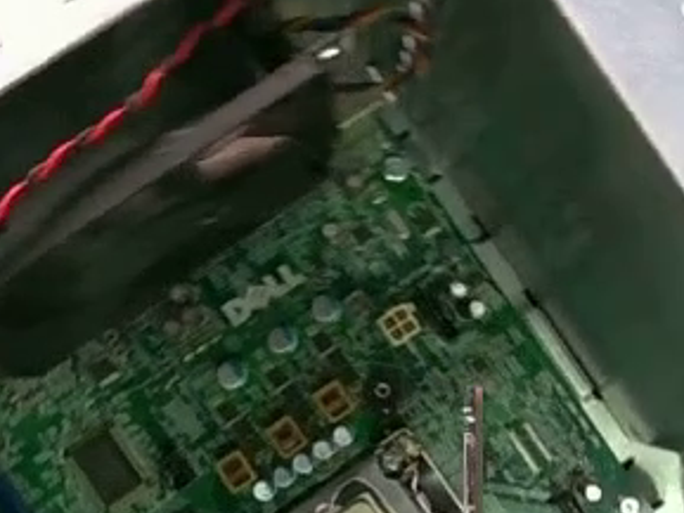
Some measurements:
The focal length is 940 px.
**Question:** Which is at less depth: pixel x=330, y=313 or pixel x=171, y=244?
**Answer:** Pixel x=171, y=244

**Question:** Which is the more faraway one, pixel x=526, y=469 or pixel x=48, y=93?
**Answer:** Pixel x=526, y=469

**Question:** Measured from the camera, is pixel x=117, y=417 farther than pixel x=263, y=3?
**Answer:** Yes

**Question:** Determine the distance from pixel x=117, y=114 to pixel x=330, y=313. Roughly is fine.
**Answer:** Approximately 148 mm

